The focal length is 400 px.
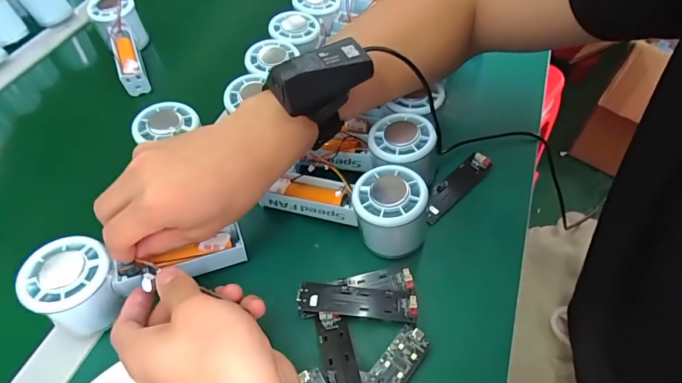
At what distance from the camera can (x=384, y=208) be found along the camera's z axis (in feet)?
0.980

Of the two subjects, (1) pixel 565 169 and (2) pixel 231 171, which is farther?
(1) pixel 565 169

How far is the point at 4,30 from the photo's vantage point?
540 mm

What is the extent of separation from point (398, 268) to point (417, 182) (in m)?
0.072

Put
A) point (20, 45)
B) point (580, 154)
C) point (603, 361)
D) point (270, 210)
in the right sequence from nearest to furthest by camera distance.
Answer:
point (603, 361) < point (270, 210) < point (20, 45) < point (580, 154)

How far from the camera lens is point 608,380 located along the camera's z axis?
276 millimetres

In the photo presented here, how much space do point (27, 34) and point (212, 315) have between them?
23.07 inches

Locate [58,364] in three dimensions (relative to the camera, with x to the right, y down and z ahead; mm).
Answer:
(-213, 131, 301)

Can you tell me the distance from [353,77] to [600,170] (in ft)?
4.346

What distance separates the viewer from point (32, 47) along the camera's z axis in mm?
562

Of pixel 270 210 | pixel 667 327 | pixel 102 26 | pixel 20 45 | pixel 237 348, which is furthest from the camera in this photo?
pixel 20 45

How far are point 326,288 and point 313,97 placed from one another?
14.8 centimetres

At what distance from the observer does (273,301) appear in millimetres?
322

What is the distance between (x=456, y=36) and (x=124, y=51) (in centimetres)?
39.8

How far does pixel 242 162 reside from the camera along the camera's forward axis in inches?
10.81

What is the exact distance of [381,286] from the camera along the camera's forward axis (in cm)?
31.7

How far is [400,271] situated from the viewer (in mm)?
321

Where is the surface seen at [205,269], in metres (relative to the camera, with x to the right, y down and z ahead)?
(-0.111, 0.064, 0.327)

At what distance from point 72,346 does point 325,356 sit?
0.642 feet

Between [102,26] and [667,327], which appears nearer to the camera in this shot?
[667,327]

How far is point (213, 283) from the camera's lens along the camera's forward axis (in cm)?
32.9

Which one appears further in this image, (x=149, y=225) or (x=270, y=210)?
(x=270, y=210)

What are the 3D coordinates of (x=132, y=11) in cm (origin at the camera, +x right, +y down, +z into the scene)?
(-26.8, -23.1, 51.1)
